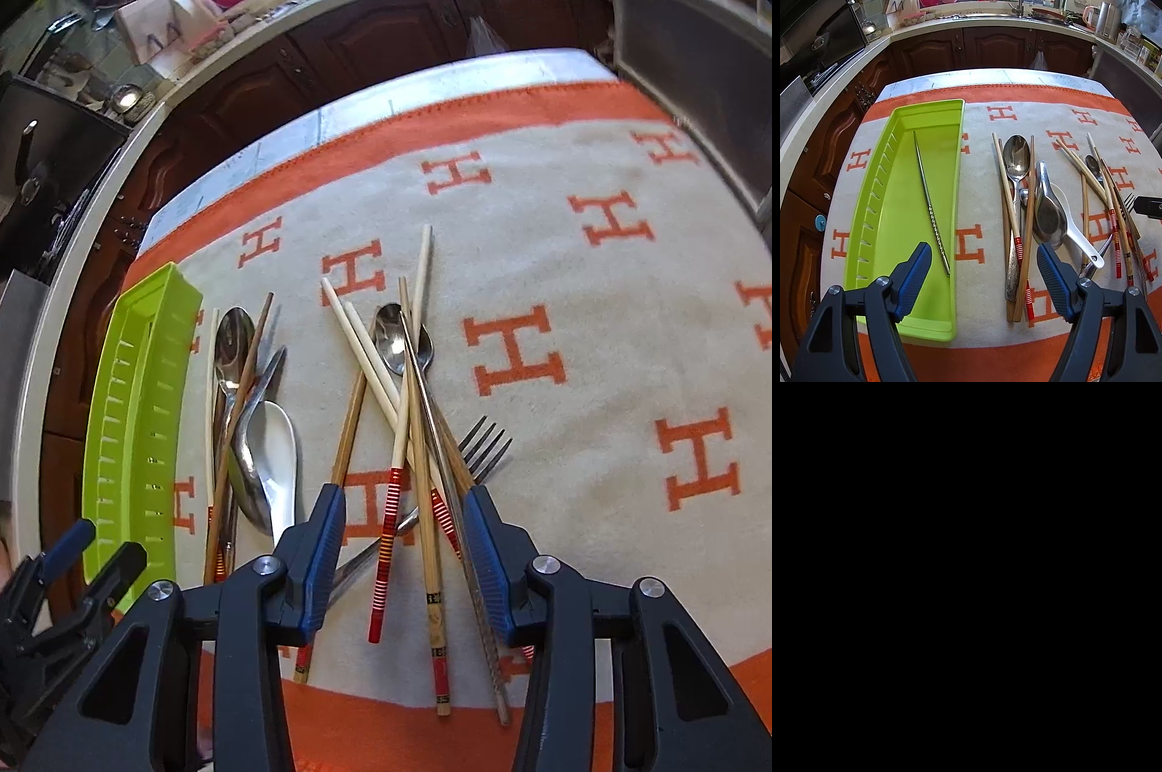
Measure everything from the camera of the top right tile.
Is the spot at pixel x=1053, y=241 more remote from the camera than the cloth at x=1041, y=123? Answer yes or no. no
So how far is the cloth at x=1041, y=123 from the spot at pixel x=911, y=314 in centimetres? 33.9
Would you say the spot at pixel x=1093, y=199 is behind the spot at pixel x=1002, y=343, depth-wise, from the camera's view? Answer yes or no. yes
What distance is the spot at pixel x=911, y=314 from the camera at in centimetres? 15.5
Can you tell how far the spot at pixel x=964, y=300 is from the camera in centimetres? 16.4
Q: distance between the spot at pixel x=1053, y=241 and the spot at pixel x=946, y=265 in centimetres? 12.0
